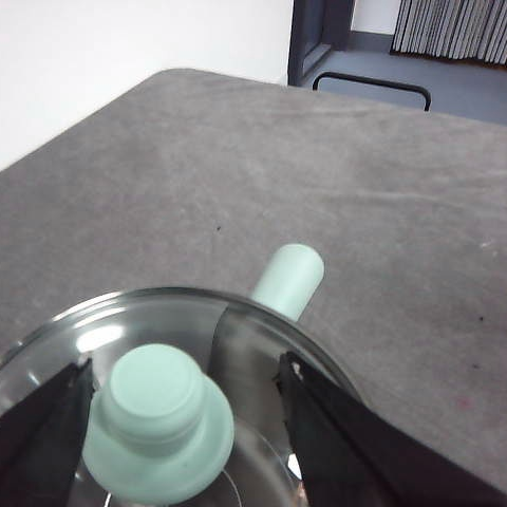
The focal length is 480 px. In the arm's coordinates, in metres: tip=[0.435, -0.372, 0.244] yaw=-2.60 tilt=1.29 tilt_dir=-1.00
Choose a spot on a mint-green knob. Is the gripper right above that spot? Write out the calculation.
Mint-green knob: pixel (157, 417)
Spot straight below the gripper: (200, 434)
Offset right in the picture ≈ -0.011 m
Offset up in the picture ≈ 0.001 m
Picture right, in the arm's axes = (cos(yaw), sin(yaw)) = (cos(-2.60), sin(-2.60)) = (-0.857, -0.516)
Picture up, in the arm's axes = (-sin(yaw), cos(yaw)) = (0.516, -0.857)
Move = offset right × picture right + offset up × picture up = -0.011 × (-0.857, -0.516) + 0.001 × (0.516, -0.857) = (0.010, 0.005) m
Target = tip + move = (0.435, -0.372) + (0.010, 0.005) = (0.445, -0.367) m
Length of the move = √(0.010² + 0.005²) = 0.011 m
Lined up (within 0.02 m)? 0.011 < 0.02, so yes
